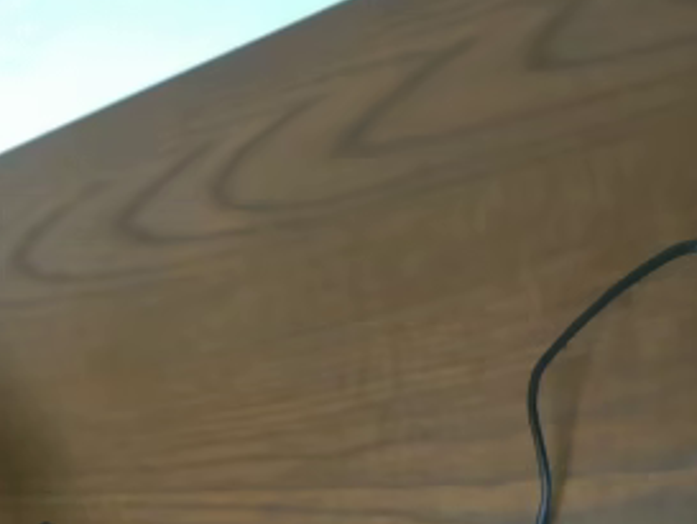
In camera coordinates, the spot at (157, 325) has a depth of 59 cm.
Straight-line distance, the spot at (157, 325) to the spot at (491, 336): 25 cm.
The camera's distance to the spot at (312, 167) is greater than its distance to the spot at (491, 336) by 10 cm.
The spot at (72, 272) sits 66 cm from the camera.
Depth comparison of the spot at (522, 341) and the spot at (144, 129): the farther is the spot at (144, 129).
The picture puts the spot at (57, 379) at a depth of 64 cm.
